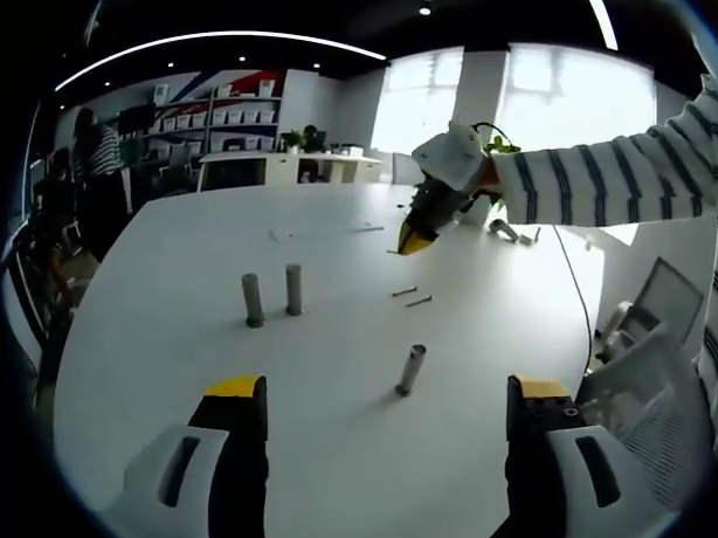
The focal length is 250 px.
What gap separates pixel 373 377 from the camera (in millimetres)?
244

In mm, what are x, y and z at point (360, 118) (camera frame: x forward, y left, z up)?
(4265, 26, 2977)

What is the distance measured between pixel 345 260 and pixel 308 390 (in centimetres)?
28.4

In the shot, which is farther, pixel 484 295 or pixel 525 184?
pixel 484 295

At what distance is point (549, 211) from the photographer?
0.762 feet

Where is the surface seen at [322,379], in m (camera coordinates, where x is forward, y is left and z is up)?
(0.234, 0.039, -0.113)

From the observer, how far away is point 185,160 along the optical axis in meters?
3.702

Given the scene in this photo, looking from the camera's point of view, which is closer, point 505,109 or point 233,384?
point 233,384

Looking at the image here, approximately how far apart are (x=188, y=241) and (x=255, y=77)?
5.493m

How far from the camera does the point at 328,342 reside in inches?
11.09

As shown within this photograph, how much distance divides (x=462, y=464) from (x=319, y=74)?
6199 mm

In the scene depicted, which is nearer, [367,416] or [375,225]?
[367,416]

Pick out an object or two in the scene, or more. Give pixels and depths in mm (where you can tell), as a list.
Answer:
- lone metal pin [409, 368]: 208 mm
- striped sleeve [600, 184]

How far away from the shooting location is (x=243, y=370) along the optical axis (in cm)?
22.5

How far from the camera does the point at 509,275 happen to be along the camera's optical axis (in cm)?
50.9

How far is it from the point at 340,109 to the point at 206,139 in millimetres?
3021

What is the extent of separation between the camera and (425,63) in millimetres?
2734

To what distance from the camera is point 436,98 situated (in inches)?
109.19
